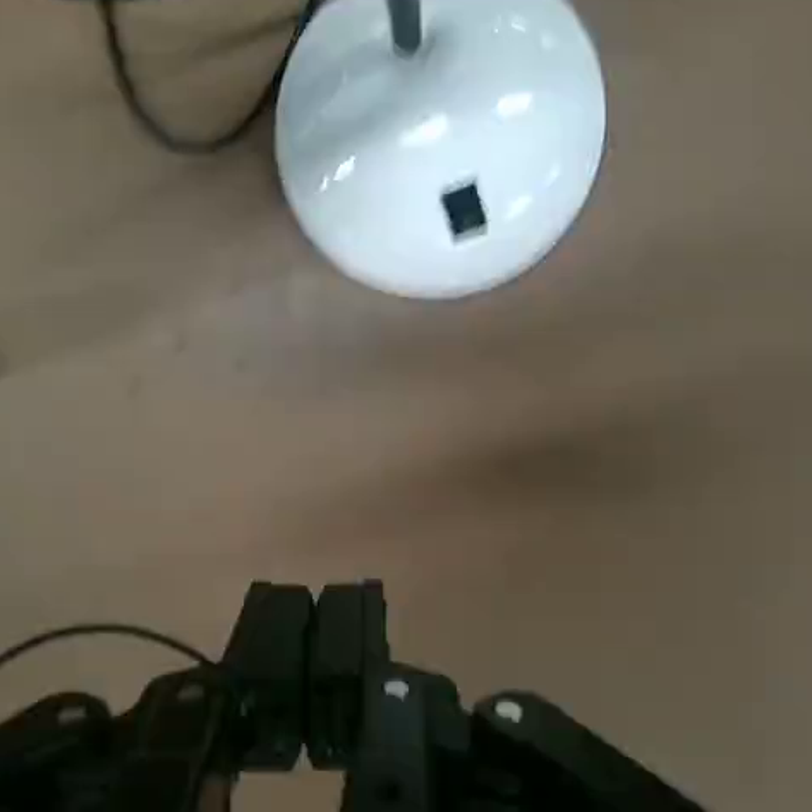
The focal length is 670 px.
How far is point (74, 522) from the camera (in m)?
0.349
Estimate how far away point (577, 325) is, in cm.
29.5
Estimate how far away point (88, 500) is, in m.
0.345
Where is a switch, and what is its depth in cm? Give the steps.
Position in the image: (466, 206)
Opposite edges: (457, 188), (471, 234)
Apparent size = sqrt((471 - 457)**2 + (234 - 188)**2) = 48 px
Real size ~ 1.9 cm
Distance = focal length * real size / apparent size = 670 * 1.9 / 48 = 26.5 cm
